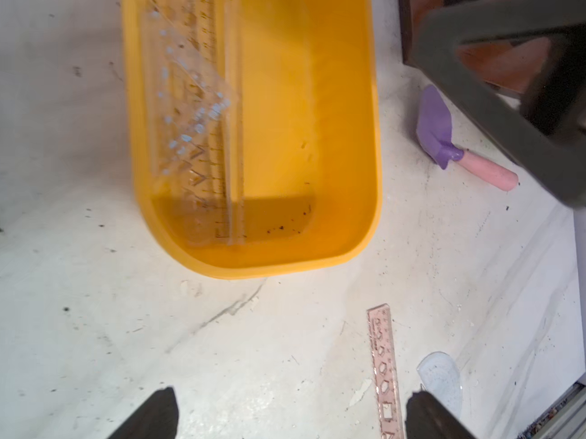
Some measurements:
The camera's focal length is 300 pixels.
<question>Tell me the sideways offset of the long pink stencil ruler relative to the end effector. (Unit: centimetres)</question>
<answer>8.6 cm to the right</answer>
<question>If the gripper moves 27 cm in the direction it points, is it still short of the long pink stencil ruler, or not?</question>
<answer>no</answer>
